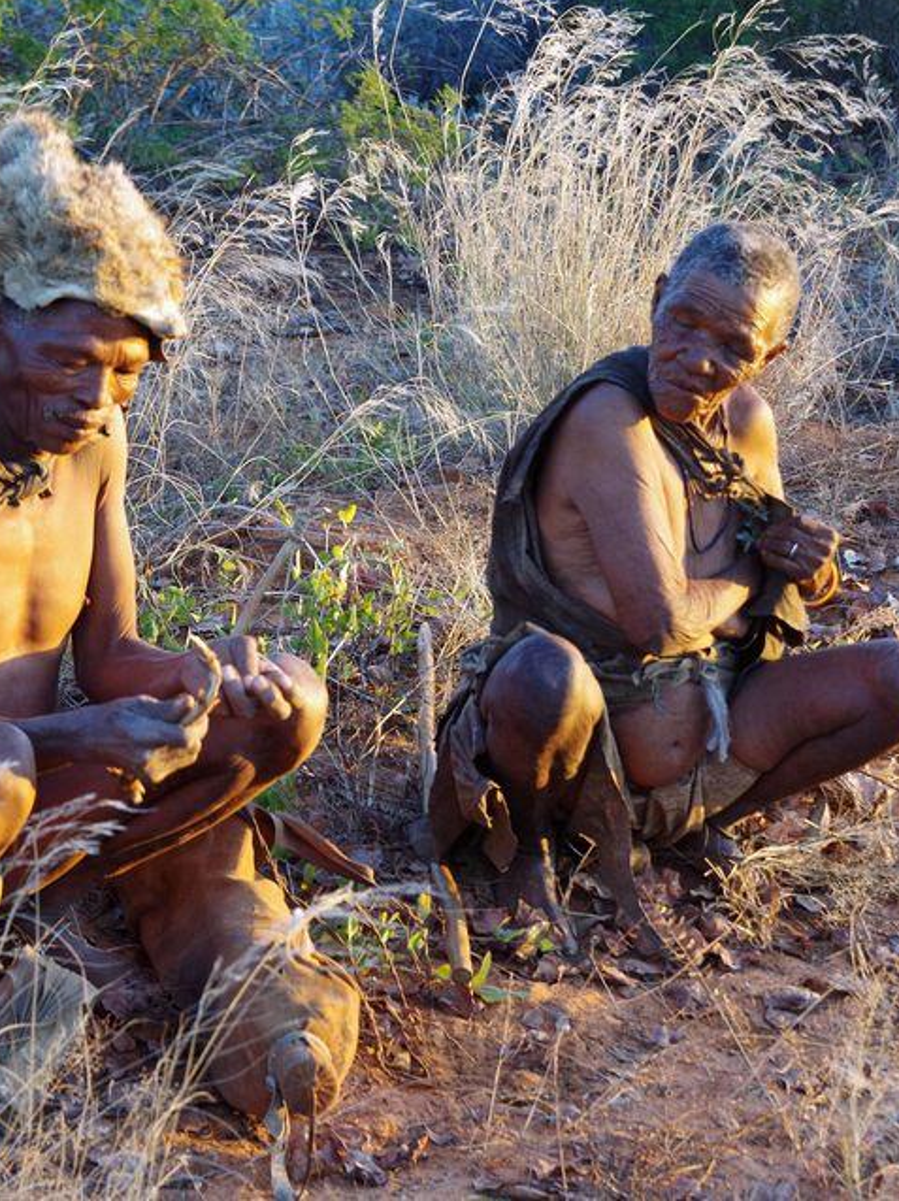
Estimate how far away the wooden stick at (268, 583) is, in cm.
406.6
